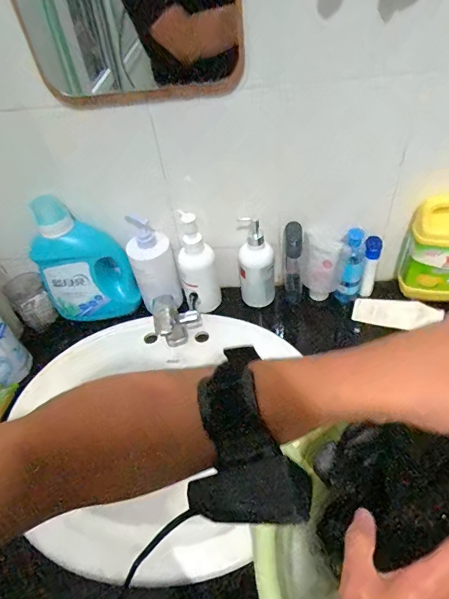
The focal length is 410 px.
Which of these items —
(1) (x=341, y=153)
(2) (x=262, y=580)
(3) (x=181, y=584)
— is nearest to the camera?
(2) (x=262, y=580)

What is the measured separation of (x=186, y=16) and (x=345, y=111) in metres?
0.543

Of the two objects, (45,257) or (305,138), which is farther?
(45,257)

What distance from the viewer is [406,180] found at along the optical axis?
2.291 feet

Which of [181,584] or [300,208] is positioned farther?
[300,208]

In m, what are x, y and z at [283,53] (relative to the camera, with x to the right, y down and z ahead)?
(0.080, -0.334, 0.554)

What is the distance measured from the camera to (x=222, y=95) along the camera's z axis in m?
0.602

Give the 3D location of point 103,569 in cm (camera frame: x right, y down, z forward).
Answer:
(-17.6, 39.2, 59.5)

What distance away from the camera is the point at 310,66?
1.875 feet

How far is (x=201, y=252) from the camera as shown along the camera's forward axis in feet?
2.435

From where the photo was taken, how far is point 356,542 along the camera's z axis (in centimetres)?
30.4

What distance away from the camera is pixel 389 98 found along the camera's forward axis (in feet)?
1.995

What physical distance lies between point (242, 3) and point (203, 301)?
1.567ft

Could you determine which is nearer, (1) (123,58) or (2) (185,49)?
(2) (185,49)

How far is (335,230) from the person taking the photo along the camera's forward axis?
766mm

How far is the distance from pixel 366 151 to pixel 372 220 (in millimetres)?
135

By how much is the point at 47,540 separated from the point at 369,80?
807 millimetres

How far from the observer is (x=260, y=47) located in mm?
547

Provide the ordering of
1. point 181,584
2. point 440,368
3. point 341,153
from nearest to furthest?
point 440,368 → point 181,584 → point 341,153

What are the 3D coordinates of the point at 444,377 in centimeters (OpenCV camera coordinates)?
(11.2, 4.0, 20.8)

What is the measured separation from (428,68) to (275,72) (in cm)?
21.5

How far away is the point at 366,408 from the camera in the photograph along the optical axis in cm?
22.3

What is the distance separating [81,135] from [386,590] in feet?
2.390
